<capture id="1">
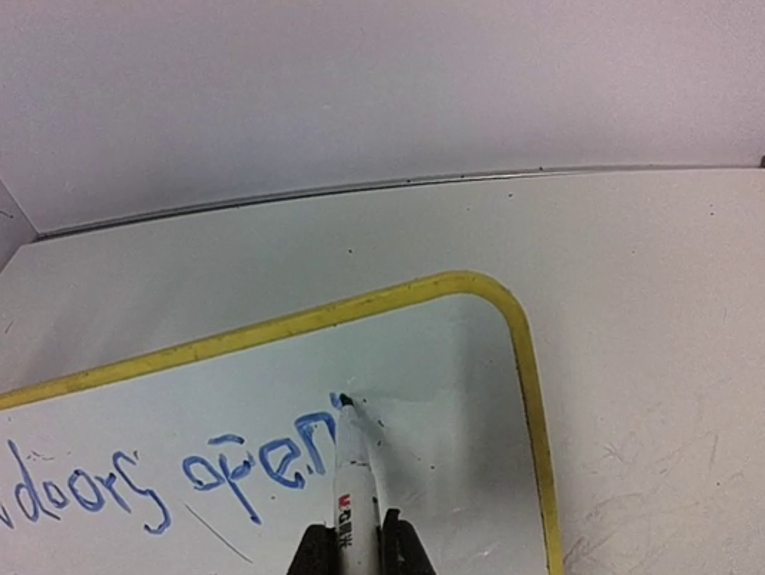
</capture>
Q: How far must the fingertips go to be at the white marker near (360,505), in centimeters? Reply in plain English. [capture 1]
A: Distance is 0.9 centimeters.
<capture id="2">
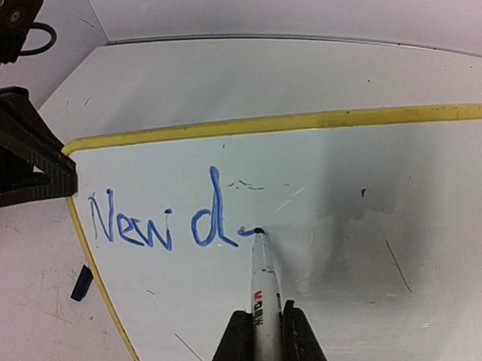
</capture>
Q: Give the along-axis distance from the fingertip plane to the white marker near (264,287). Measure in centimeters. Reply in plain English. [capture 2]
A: 1.3 centimeters more.
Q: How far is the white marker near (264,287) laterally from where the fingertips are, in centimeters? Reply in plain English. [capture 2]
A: 0.3 centimeters to the left to line up with the white marker near (264,287).
